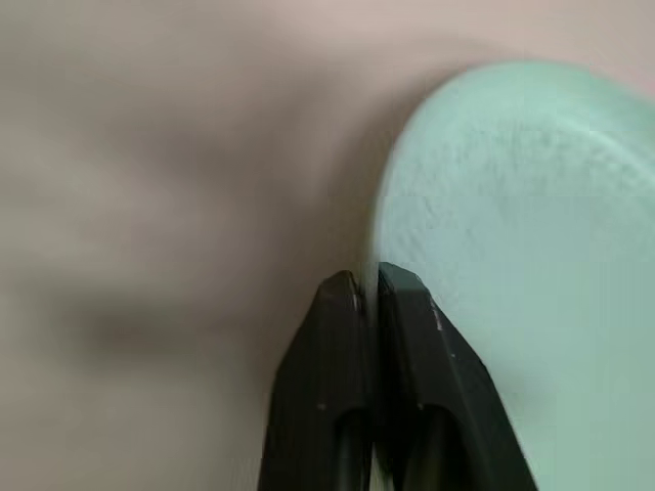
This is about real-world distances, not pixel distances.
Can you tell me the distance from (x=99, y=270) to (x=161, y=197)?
24mm

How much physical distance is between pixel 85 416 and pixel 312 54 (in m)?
0.12

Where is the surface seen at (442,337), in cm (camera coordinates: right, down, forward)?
(2.0, 1.6, 6.8)

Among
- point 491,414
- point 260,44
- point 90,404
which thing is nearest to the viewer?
point 491,414

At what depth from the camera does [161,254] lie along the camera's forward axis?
10.3 centimetres

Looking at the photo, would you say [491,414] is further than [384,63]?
No

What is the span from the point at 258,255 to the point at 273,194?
0.060 feet

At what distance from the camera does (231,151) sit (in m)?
0.12

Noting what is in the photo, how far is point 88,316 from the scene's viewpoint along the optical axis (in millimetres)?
95

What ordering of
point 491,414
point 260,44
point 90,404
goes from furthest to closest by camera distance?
point 260,44 > point 90,404 > point 491,414

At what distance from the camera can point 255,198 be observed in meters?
0.11

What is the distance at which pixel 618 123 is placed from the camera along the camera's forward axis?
159 millimetres

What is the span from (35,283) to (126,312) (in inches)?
0.84

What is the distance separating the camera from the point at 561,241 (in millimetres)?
141

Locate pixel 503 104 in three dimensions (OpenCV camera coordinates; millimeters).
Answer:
(61, -48, 136)

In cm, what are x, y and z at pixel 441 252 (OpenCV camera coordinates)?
(3.4, 0.2, 11.5)

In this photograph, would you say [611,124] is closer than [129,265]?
No

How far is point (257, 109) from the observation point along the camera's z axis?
0.12 metres

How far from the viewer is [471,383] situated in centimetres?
6.3

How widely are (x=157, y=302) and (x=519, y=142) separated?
0.13 m

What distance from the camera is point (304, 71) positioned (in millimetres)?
128

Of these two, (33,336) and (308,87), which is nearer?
(33,336)

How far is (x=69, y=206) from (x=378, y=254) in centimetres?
7.7
